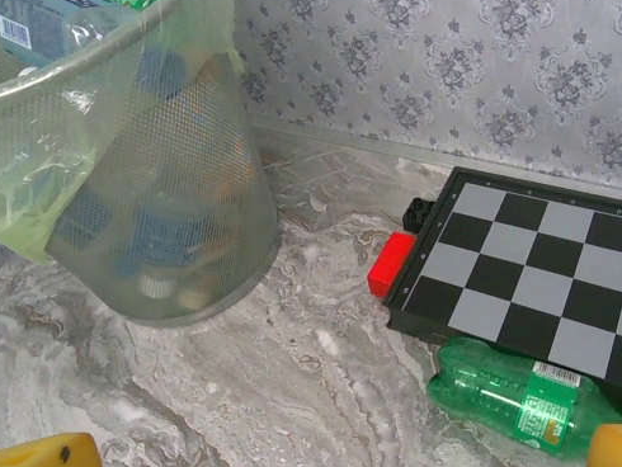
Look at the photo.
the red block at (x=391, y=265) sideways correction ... Right by 4.9 cm.
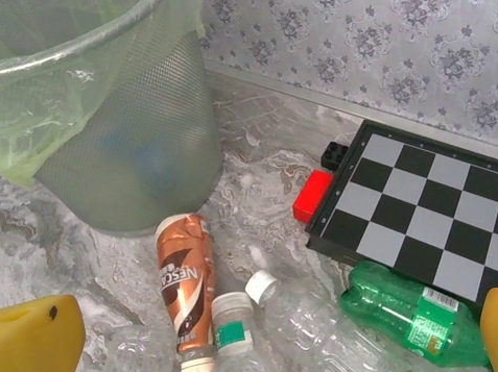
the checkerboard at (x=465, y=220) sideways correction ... Right by 19.9 cm.
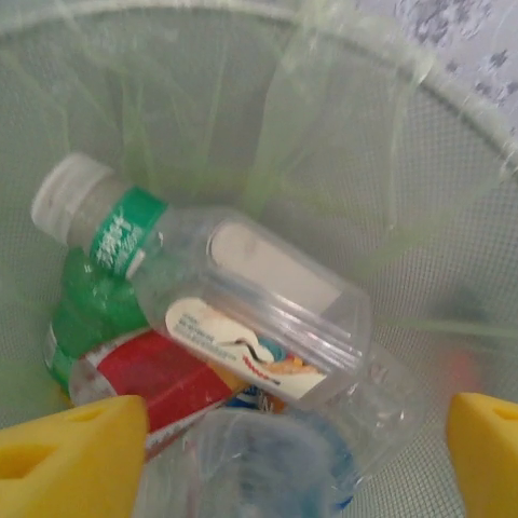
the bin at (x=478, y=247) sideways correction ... Right by 8.2 cm.
